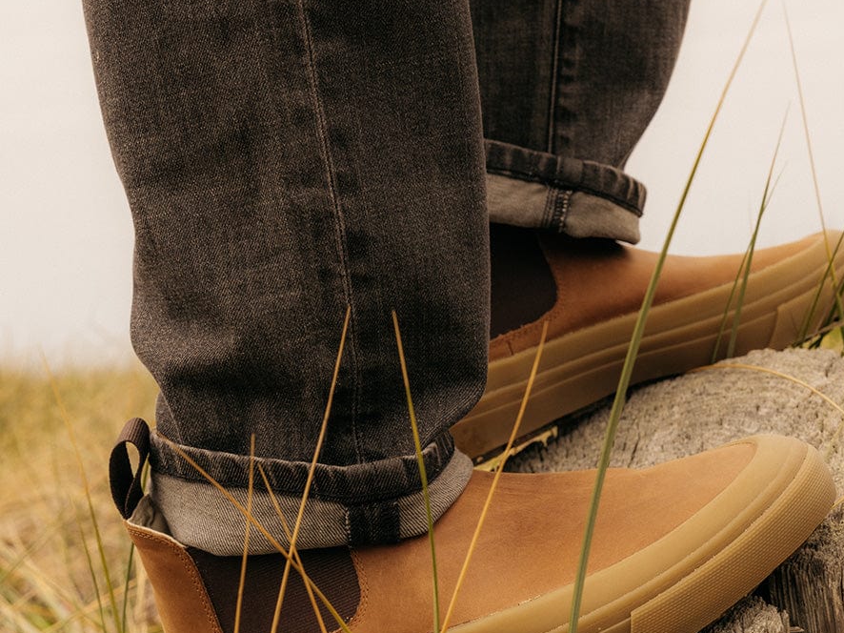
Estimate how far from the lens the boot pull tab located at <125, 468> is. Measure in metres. Looking through the camera, the boot pull tab located at <125, 468> is about 0.603 m away.
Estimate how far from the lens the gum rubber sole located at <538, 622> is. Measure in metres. Looking through the camera, the gum rubber sole located at <538, 622> is about 0.603 m away.
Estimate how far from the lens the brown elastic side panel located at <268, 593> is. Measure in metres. Looking through the camera, the brown elastic side panel located at <268, 593> is about 0.615 m away.
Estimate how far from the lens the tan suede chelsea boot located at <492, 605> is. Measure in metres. Looking through the camera, the tan suede chelsea boot located at <492, 605> is about 0.611 m away.
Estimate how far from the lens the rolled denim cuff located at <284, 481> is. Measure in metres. Looking through the camera, the rolled denim cuff located at <284, 481> is about 0.587 m away.
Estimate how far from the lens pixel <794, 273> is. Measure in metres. Looking through the camera, pixel <794, 273> is about 0.814 m away.
